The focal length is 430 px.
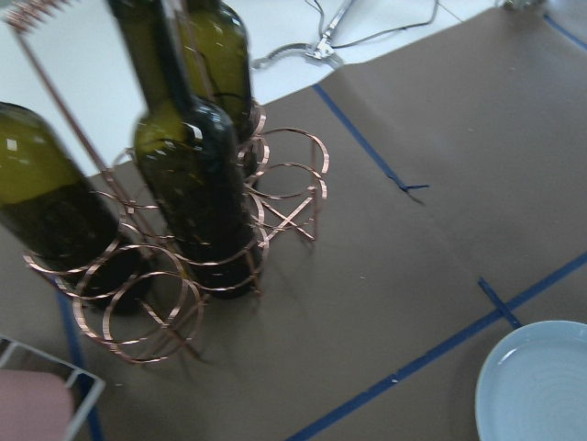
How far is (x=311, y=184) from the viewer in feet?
1.798

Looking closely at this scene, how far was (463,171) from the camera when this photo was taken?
1.781 feet

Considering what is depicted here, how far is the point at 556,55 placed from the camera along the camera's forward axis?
63.9cm

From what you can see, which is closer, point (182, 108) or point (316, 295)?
point (182, 108)

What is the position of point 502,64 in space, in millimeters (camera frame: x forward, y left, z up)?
(637, -311, 236)

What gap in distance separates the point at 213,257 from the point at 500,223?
1.100 feet

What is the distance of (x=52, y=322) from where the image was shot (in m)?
0.473

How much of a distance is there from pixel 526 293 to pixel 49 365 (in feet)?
1.666

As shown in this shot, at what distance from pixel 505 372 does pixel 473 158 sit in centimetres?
26.8

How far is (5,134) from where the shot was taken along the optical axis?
30.0 centimetres

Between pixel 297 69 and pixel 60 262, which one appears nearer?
pixel 60 262

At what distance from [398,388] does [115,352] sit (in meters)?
0.291

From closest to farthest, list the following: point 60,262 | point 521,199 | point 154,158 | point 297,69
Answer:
point 154,158, point 60,262, point 521,199, point 297,69

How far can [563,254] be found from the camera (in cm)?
47.6

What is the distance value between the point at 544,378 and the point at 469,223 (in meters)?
0.180

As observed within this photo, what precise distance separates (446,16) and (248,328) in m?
0.633

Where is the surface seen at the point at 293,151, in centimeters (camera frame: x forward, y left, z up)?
(57.7, 0.0, 9.7)

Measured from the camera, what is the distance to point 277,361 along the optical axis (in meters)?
0.437

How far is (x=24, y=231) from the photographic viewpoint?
351 mm

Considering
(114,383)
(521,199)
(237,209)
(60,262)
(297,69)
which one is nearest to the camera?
(237,209)

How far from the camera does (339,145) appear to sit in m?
0.577

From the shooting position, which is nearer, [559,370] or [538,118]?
[559,370]

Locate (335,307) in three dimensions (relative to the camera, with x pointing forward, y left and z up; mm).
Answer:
(463, -45, -91)
